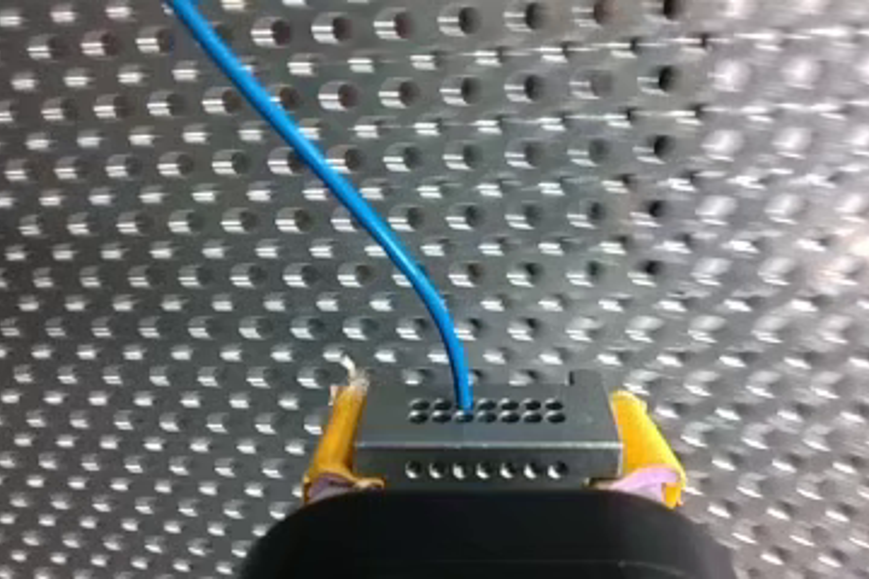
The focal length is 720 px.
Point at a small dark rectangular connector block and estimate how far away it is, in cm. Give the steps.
Location: (534, 437)
Edges: (358, 438), (616, 435)
Apparent size = √((616 − 358)² + (438 − 435)²) = 258 px
True size ≈ 3.8 cm
Depth = focal length × true size / apparent size = 720 × 3.8 / 258 = 10.6 cm
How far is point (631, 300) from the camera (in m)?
0.243
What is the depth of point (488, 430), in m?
0.108
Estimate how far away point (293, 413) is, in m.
0.278
